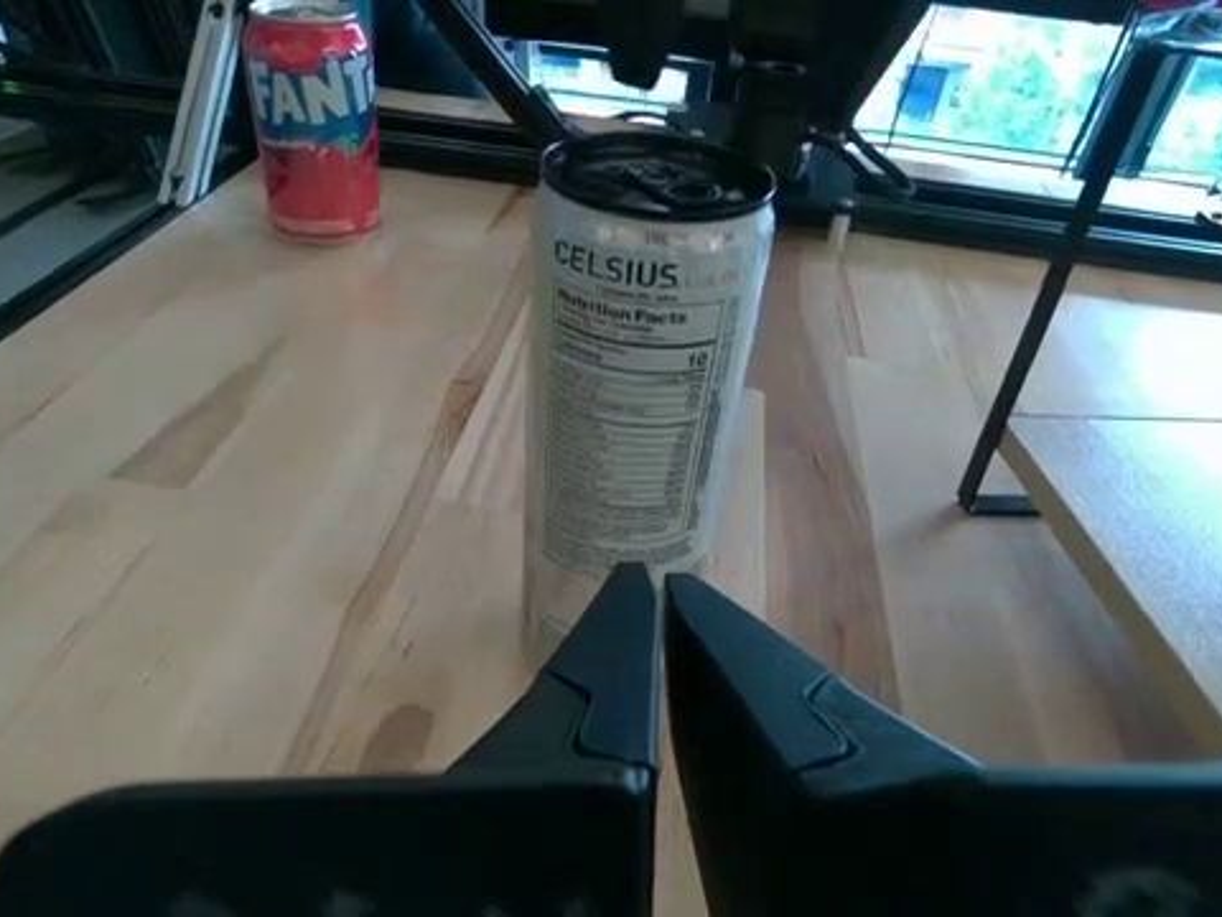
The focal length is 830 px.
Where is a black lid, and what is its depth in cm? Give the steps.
Location: (653, 177)
Opposite edges: (543, 177), (772, 177)
Size in the image = 772 − 543 = 229 px
Real size ≈ 5.3 cm
Distance from the camera = focal length × real size / size in the image = 830 × 5.3 / 229 = 19.2 cm
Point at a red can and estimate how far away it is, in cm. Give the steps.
Location: (309, 59)
Opposite edges: (257, 127), (373, 108)
Size in the image = √((373 − 257)² + (127 − 108)²) = 118 px
Real size ≈ 6.2 cm
Distance from the camera = focal length × real size / size in the image = 830 × 6.2 / 118 = 43.6 cm
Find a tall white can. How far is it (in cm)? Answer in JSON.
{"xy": [653, 227], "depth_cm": 17.0}
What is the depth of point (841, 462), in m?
0.367
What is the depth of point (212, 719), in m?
0.243
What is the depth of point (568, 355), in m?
0.194
